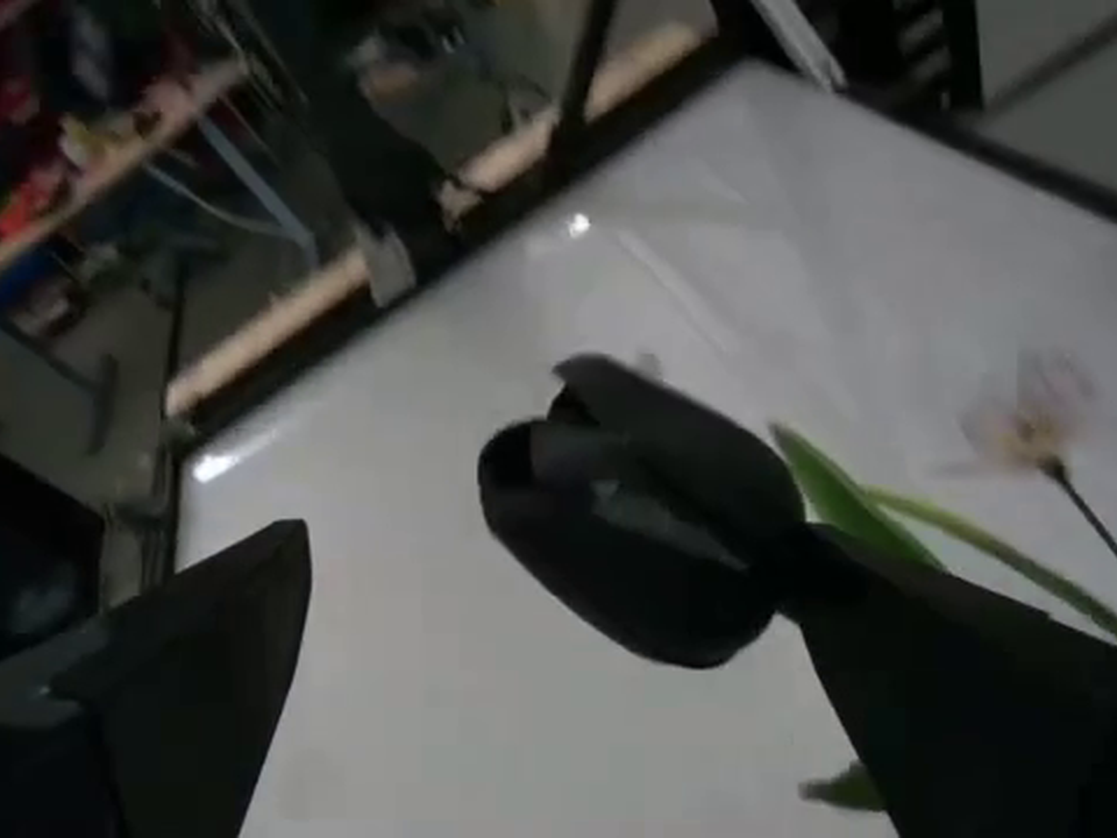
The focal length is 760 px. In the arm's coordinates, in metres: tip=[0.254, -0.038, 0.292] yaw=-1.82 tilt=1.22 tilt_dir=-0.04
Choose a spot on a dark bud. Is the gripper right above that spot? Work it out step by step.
Dark bud: pixel (648, 517)
Where the gripper would land: (570, 557)
Error right in the image ≈ 0.014 m
Error up in the image ≈ -0.001 m
Image right, in the arm's axes = (cos(yaw), sin(yaw)) = (cos(-1.82), sin(-1.82)) = (-0.247, -0.969)
Image up, in the arm's axes = (-sin(yaw), cos(yaw)) = (0.969, -0.247)
Move = error right * image right + error up * image up = 0.014 * (-0.247, -0.969) + (-0.001) * (0.969, -0.247) = (-0.004, -0.013) m
New position = tip + move = (0.254, -0.038) + (-0.004, -0.013) = (0.250, -0.051) m
Length of the move = sqrt((-0.004)^2 + (-0.013)^2) = 0.014 m
Lined up (within 0.02 m)? 0.014 < 0.02, so yes
